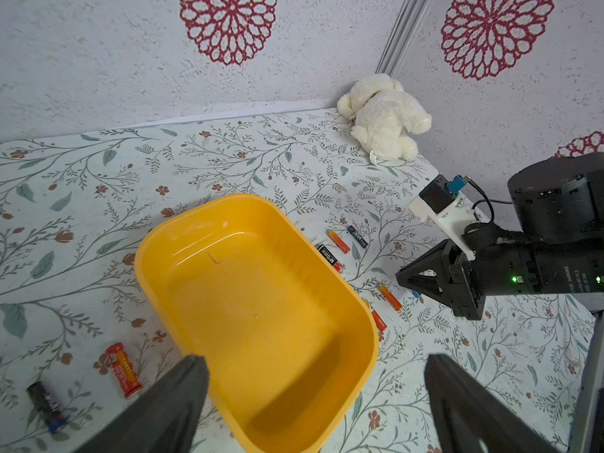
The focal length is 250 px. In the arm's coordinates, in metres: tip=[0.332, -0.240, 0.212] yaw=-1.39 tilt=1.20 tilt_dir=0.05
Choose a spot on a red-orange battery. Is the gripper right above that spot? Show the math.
Red-orange battery: pixel (117, 357)
Spot straight below the gripper: (258, 420)
Error right in the picture: about -0.134 m
Error up in the picture: about 0.040 m
Picture right, in the arm's axes = (cos(yaw), sin(yaw)) = (cos(-1.39), sin(-1.39)) = (0.180, -0.984)
Picture up, in the arm's axes = (-sin(yaw), cos(yaw)) = (0.984, 0.180)
Move = error right * picture right + error up * picture up = -0.134 * (0.180, -0.984) + 0.040 * (0.984, 0.180) = (0.015, 0.139) m
New position = tip + move = (0.332, -0.240) + (0.015, 0.139) = (0.347, -0.101) m
Distance to move = sqrt(0.015^2 + 0.139^2) = 0.140 m
Lined up (within 0.02 m)? 0.140 >= 0.02, so no
